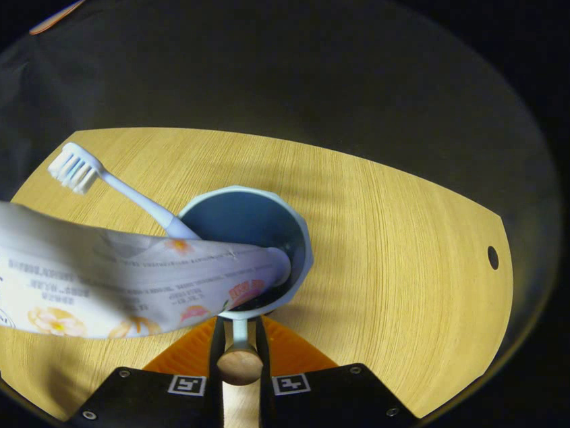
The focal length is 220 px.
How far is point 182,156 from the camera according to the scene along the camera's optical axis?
31.0 cm

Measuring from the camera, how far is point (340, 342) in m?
0.187

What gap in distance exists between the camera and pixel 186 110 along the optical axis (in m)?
0.319

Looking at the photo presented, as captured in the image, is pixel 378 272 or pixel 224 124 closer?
pixel 378 272

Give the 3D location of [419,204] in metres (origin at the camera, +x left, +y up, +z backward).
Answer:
(-0.241, 0.021, -0.327)

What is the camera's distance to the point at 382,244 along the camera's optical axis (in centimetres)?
26.5

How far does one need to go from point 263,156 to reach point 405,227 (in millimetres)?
248

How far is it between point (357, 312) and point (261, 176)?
0.773ft

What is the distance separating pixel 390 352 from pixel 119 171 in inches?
19.80

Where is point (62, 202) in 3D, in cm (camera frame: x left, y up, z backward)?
(38.6, 3.2, -22.8)

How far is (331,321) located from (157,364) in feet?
0.597

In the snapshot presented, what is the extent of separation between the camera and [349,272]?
0.772 ft

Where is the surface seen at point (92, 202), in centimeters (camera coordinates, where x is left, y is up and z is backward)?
(29.8, 2.7, -23.9)

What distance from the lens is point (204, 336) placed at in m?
0.099

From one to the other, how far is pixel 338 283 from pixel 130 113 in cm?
49.7

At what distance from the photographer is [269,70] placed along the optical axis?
0.246 meters

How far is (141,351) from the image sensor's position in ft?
0.488

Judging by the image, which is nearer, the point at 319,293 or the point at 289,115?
the point at 319,293

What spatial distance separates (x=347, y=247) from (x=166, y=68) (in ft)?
1.313

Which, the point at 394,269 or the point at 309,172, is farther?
the point at 309,172

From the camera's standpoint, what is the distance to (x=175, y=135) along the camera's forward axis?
340 mm
